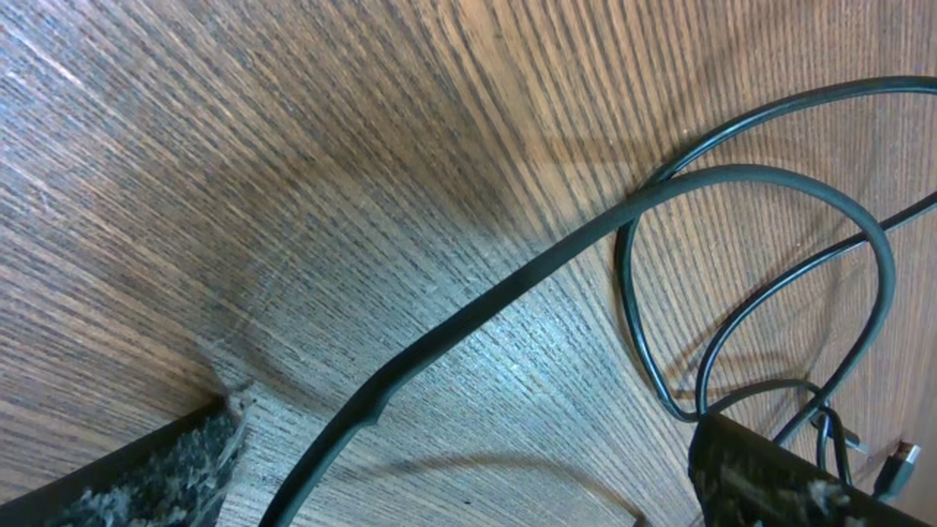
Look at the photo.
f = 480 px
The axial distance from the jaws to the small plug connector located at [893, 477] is 157 mm.
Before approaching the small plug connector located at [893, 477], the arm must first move 293 mm to the right and 203 mm down.
